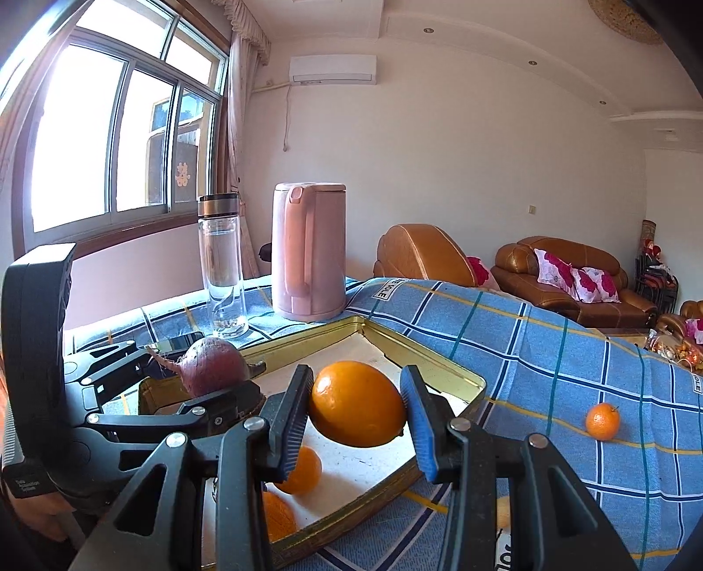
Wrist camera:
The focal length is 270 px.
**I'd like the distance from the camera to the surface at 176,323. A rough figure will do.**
Approx. 38cm.

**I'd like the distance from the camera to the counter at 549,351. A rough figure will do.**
Approx. 30cm.

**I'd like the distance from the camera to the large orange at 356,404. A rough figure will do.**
Approx. 9cm.

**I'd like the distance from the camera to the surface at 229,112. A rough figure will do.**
Approx. 164cm.

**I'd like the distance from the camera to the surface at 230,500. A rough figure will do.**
Approx. 4cm.

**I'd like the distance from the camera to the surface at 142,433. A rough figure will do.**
Approx. 9cm.

